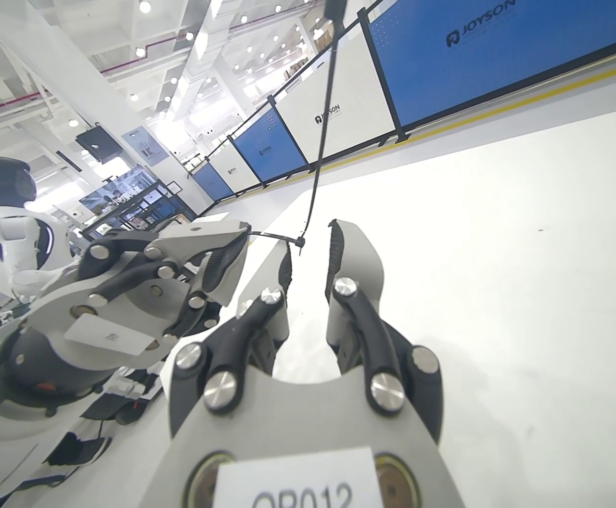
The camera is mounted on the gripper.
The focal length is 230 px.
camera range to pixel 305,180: 290.6 centimetres
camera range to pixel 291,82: 245.2 centimetres
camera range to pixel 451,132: 174.5 centimetres
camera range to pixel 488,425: 14.0 centimetres
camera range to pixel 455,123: 180.3 centimetres
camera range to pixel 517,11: 132.4 centimetres
